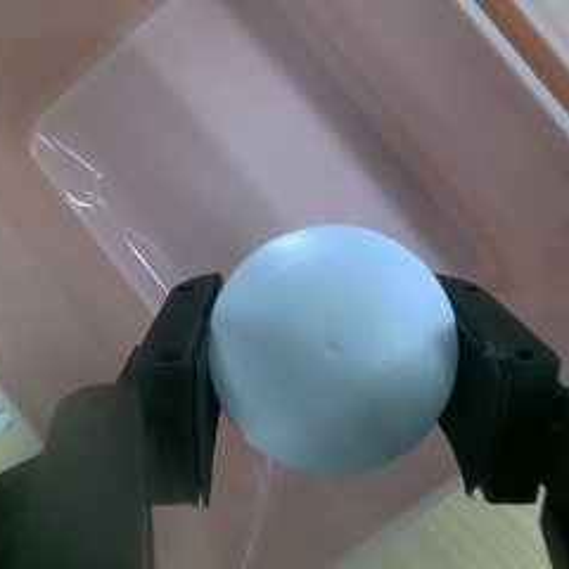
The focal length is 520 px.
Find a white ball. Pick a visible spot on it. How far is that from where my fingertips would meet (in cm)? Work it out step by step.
Where the fingertips would meet: pixel (317, 314), depth: about 11.2 cm
White ball: pixel (335, 337), depth: about 8.3 cm
Ahead = object depth - fingertip depth = 8.3 - 11.2 = -2.9 cm
Right of the fingertips: about 0.1 cm
Down from the fingertips: about 0.2 cm
Straight-line distance = sqrt(ahead^2 + right^2 + down^2) = sqrt((-2.9)^2 + 0.1^2 + 0.2^2) = 2.9 cm
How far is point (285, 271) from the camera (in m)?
0.086
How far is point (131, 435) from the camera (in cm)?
6.3
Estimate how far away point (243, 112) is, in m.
0.250
